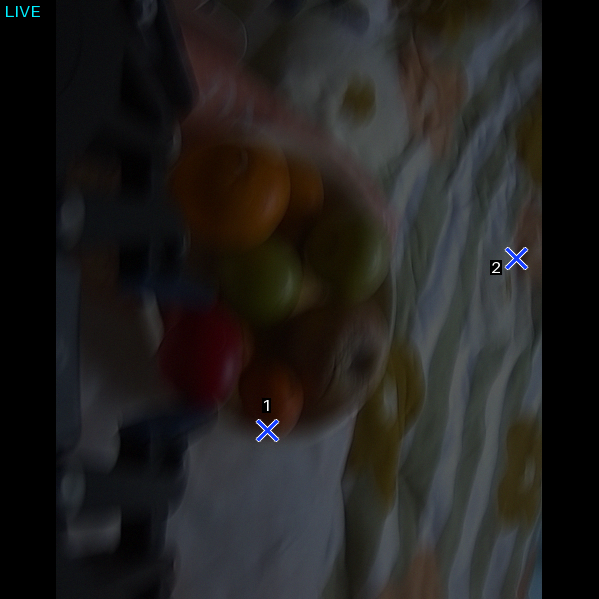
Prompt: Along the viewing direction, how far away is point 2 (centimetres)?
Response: 105.0 centimeters.

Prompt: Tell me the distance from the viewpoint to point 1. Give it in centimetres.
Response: 25.5 centimeters.

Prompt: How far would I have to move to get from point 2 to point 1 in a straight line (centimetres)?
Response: 98.4 centimeters.

